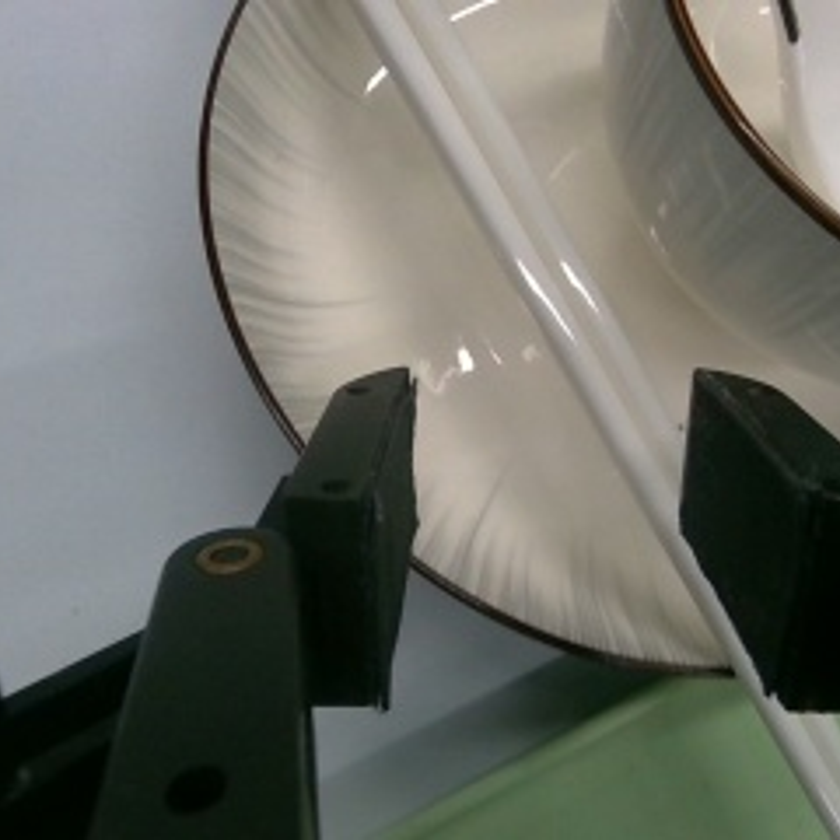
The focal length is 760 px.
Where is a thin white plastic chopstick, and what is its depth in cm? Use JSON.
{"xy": [638, 428], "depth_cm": 15.0}
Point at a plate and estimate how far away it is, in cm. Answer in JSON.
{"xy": [358, 274], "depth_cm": 15.3}
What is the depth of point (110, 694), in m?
0.07
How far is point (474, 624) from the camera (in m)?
0.15
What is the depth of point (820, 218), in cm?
9.4
